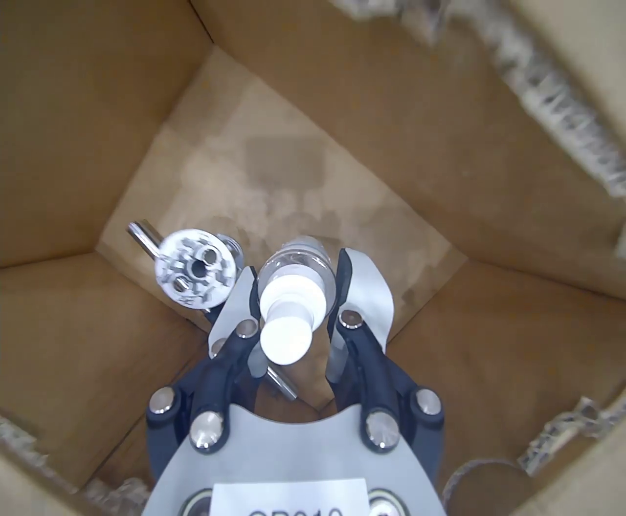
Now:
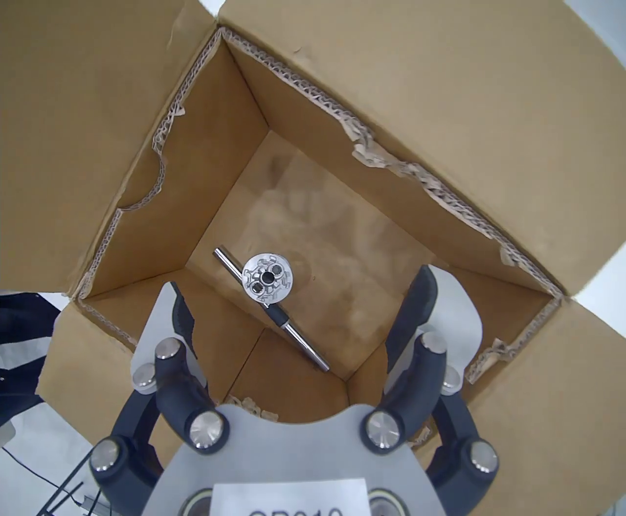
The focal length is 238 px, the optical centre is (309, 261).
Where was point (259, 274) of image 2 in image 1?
[183, 263]
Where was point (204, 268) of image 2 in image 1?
[121, 250]
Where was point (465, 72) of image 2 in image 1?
out of view
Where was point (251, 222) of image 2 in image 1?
[186, 185]
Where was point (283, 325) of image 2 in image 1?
hidden
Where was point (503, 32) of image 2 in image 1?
out of view
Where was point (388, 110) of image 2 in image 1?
out of view
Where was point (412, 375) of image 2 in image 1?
on the gripper
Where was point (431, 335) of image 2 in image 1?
moved
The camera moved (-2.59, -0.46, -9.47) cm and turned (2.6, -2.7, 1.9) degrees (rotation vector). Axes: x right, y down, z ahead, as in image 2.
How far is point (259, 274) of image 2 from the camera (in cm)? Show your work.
Same point in image 1: (183, 263)
Lens distortion: small
Corrected for the turn = (183, 263) rotated by (-2.6, 2.7, -1.9) degrees = (197, 278)
Parallax in x = 197 - 259 = -62 px
Pixels from centre = 197 - 309 = -112 px
Depth = (focal length × move right - pixels from centre × move ahead) / parallax = (238 × (-2.59) - (-112) × (-9.47)) / (-62) = (-616.42 - 1060.64) / (-62) = -1677.06 / (-62) = 27.0 cm
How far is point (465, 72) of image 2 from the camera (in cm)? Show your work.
Same point in image 1: out of view, so can't triangulate
Depth by eye ≈ 12.5 cm
